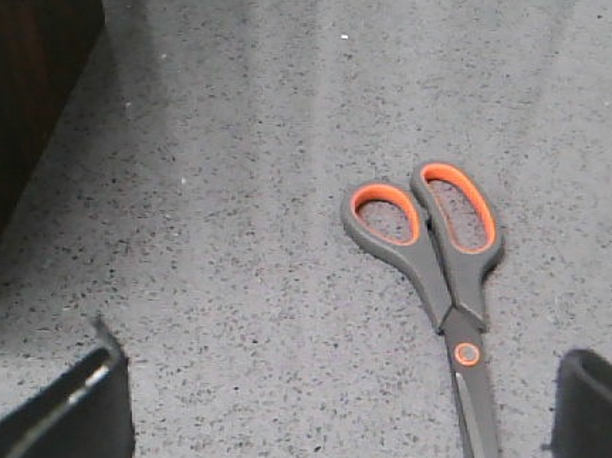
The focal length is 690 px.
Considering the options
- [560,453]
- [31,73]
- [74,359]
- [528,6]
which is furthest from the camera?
[528,6]

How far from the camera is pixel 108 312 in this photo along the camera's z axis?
31.6 cm

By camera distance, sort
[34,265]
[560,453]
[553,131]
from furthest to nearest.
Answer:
[553,131], [34,265], [560,453]

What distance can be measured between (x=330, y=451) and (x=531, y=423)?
0.275 ft

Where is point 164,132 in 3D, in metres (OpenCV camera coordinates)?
(-0.080, -0.054, 0.397)

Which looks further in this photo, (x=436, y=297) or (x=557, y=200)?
(x=557, y=200)

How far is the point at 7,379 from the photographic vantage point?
0.29 meters

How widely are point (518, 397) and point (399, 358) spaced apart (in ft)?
0.17

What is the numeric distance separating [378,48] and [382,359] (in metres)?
0.24

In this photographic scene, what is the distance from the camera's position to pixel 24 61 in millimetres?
349

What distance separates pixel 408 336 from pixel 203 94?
0.662 ft

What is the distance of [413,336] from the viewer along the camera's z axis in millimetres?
310

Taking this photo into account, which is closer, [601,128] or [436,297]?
[436,297]

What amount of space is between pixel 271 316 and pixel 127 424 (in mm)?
213

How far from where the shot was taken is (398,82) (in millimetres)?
437

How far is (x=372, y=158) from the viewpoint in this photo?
38.9 centimetres

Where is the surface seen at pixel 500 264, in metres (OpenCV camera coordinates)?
(0.096, 0.018, 0.340)

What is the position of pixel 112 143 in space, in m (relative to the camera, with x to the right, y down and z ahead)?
(-0.105, -0.047, 0.388)

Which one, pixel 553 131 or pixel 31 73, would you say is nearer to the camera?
pixel 31 73

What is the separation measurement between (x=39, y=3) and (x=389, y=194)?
0.20m

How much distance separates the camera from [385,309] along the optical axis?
12.60 inches

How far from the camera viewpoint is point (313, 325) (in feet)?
1.03

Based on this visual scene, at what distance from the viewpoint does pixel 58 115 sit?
0.40m
